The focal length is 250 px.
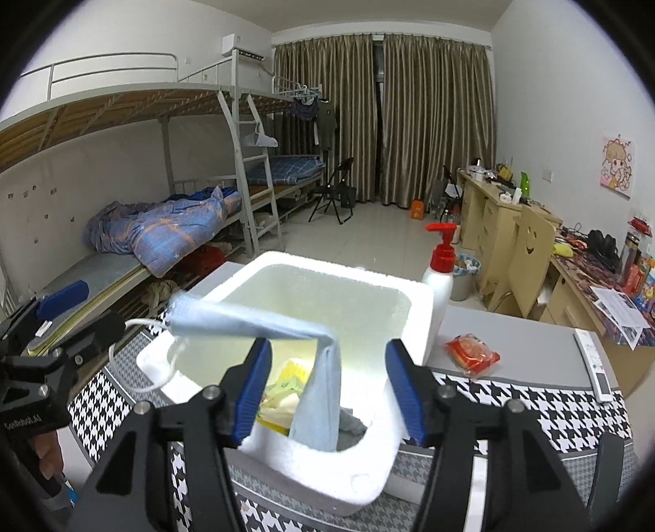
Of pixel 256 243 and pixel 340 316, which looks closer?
pixel 340 316

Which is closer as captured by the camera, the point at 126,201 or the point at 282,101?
the point at 126,201

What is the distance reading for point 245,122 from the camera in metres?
1.567

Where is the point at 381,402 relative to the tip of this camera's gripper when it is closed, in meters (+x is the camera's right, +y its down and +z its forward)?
(0.026, 0.027, -0.014)

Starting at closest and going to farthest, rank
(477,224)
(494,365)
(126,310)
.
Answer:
1. (494,365)
2. (126,310)
3. (477,224)

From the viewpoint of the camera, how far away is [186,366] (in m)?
0.157

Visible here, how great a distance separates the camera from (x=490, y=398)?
25.8 centimetres

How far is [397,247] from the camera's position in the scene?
2.343 meters

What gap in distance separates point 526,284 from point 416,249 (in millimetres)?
1490

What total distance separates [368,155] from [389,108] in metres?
0.791

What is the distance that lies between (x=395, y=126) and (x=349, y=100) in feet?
2.498

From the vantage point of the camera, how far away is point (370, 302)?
21.7cm

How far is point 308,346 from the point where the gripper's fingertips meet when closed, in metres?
0.154

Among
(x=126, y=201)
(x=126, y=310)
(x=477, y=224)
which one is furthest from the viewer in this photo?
(x=477, y=224)

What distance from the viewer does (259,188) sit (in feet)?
8.144

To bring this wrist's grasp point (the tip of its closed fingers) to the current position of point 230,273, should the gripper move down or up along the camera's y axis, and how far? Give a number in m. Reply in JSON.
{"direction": "up", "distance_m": 0.049}

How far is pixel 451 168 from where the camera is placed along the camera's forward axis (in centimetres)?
295.6

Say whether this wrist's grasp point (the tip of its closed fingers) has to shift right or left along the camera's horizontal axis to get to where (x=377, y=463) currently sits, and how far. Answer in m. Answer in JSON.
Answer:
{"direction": "right", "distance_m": 0.021}

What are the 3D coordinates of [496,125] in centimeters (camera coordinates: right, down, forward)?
(232.1, -211.6, 238.2)

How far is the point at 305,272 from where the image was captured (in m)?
0.233

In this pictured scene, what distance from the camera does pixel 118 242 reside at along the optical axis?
122.0cm

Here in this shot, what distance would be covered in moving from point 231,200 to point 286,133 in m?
2.434

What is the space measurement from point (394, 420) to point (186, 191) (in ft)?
8.977

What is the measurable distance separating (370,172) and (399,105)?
1108 millimetres

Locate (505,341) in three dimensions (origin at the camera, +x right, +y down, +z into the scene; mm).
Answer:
(303, 106, 339)

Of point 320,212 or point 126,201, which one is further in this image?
point 320,212

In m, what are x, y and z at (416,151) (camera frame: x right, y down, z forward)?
(1.229, -1.766, 3.009)
